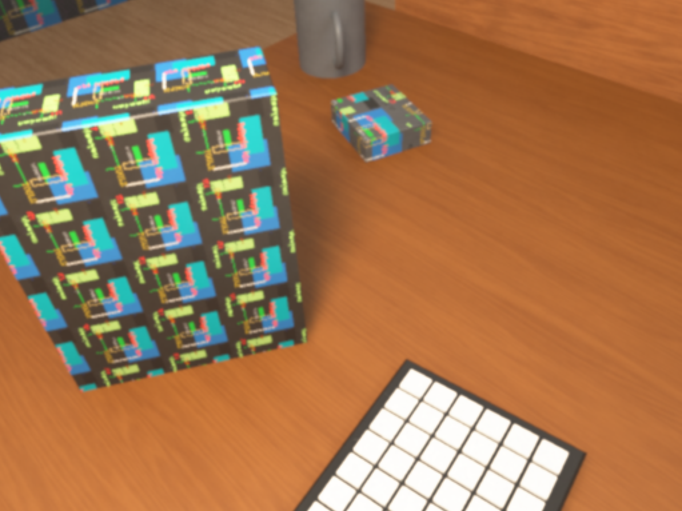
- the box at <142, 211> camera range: 36.5 centimetres
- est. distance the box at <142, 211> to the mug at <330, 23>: 45.6 centimetres
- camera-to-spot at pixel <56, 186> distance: 33.9 centimetres
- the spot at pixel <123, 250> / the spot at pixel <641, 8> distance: 69.5 centimetres
